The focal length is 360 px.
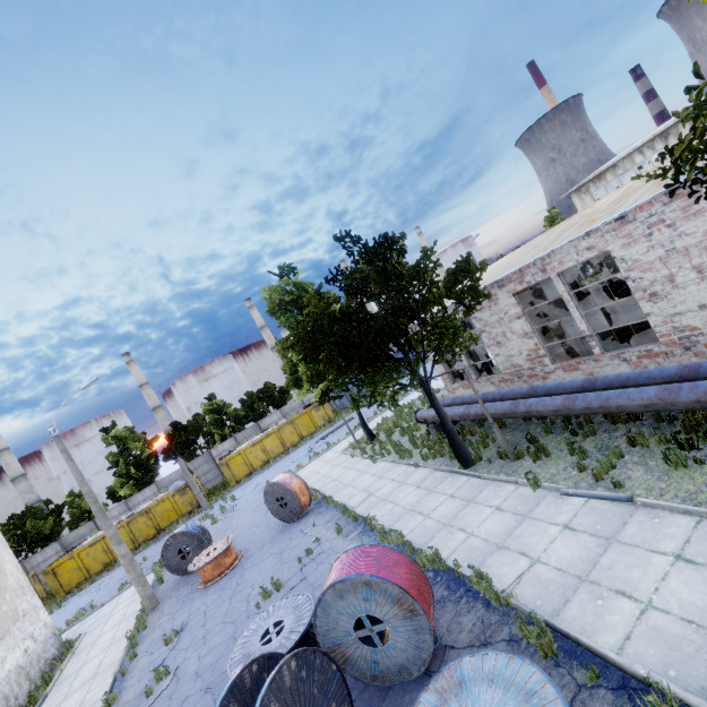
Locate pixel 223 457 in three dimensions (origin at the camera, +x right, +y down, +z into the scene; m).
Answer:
(-13.52, 10.85, 37.77)

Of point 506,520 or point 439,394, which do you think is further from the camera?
point 439,394

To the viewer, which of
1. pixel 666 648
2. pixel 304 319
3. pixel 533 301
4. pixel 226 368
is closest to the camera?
pixel 666 648

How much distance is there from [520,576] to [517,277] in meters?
9.86

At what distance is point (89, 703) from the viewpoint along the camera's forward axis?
11.2 metres

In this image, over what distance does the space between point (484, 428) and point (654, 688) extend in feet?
34.4

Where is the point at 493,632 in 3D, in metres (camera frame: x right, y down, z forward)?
(2.40, 4.78, 6.19)

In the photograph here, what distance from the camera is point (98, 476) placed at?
59.9m

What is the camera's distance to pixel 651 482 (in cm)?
740

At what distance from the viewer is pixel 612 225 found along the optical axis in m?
10.0

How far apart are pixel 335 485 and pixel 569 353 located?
13100 mm

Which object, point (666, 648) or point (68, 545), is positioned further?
point (68, 545)

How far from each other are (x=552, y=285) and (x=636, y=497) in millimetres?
10375

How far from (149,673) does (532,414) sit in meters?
14.0

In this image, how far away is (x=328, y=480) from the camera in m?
19.5

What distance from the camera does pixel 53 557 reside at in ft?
109

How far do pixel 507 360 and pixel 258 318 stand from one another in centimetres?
6448

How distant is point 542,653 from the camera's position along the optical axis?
532 centimetres

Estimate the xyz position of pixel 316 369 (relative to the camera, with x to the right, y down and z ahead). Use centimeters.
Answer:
(-127, 55, 1237)

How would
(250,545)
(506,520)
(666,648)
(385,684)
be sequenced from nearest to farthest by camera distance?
1. (666,648)
2. (385,684)
3. (506,520)
4. (250,545)

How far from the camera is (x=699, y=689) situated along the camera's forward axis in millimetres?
4163

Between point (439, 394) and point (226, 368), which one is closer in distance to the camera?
point (439, 394)

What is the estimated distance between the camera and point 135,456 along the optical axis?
3775 cm
